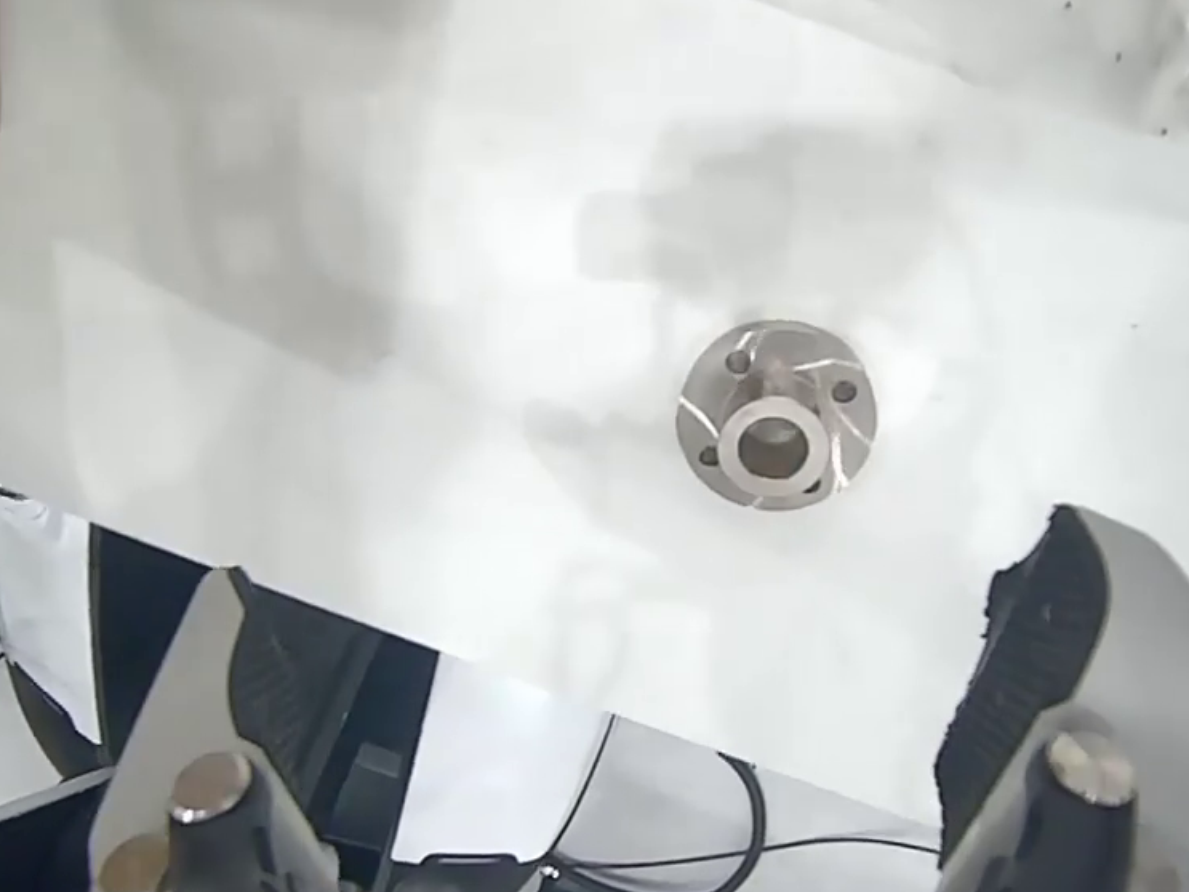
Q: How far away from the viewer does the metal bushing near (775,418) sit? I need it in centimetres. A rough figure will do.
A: About 20 cm
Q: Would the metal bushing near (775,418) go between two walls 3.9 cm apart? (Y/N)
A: N
